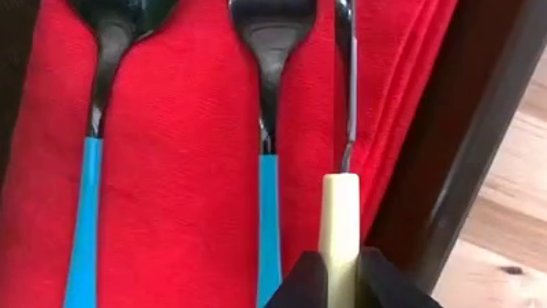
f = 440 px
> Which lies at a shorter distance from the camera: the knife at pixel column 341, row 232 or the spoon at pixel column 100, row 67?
the knife
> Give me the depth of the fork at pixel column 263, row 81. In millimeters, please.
132 mm
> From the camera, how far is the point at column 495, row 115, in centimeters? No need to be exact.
12 cm
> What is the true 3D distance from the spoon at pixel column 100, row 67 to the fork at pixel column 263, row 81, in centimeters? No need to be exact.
5 cm
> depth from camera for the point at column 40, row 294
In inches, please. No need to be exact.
6 in
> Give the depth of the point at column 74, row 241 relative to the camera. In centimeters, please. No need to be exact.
15 cm
